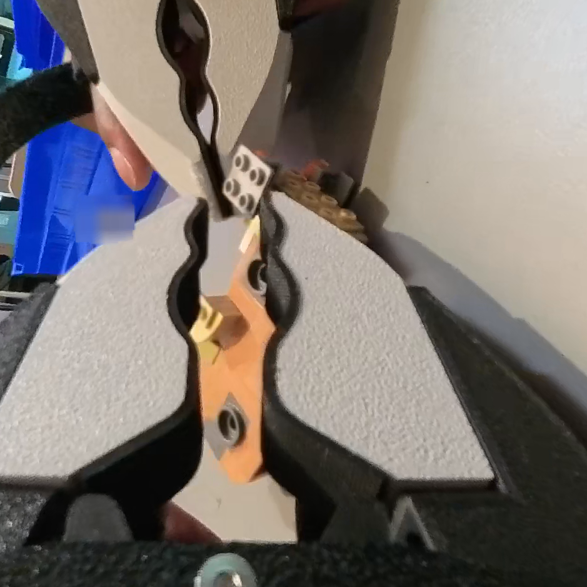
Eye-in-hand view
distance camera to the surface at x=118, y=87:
141 mm
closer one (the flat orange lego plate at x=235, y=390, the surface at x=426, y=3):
the surface at x=426, y=3
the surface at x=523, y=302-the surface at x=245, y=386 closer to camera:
the surface at x=523, y=302
